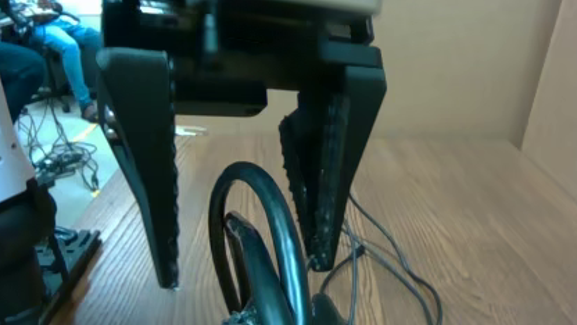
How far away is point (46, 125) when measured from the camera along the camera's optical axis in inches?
124.53

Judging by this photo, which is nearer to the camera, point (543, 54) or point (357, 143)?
point (357, 143)

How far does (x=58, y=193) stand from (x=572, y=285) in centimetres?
242.7

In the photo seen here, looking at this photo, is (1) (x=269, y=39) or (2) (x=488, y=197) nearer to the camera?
(1) (x=269, y=39)

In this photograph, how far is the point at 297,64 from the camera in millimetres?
159

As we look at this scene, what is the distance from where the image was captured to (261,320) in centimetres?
7.9

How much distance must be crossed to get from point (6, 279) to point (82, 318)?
9.6 cm

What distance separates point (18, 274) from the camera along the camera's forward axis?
44.4 cm

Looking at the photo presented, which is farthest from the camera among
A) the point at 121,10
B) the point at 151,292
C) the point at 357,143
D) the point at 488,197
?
the point at 488,197

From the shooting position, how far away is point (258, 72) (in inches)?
6.11

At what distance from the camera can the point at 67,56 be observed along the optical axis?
319.1 cm

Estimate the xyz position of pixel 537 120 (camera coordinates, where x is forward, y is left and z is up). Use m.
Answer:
(0.896, -0.508, 0.086)

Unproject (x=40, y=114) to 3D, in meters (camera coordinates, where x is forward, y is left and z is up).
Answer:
(3.330, 1.809, 0.352)

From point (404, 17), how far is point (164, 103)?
2.796ft

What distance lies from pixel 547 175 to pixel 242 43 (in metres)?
0.86

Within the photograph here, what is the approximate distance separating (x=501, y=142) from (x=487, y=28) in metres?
0.25

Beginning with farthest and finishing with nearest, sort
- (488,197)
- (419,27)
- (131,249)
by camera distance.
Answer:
(419,27) > (488,197) > (131,249)

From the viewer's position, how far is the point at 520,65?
93.5cm

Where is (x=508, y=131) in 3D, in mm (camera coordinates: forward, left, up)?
(992, -495, 70)

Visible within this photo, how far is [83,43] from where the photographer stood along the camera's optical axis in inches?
131.42

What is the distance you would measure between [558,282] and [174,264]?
570 millimetres

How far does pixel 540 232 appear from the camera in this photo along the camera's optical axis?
66.1 centimetres

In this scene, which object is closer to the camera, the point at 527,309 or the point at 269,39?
the point at 269,39
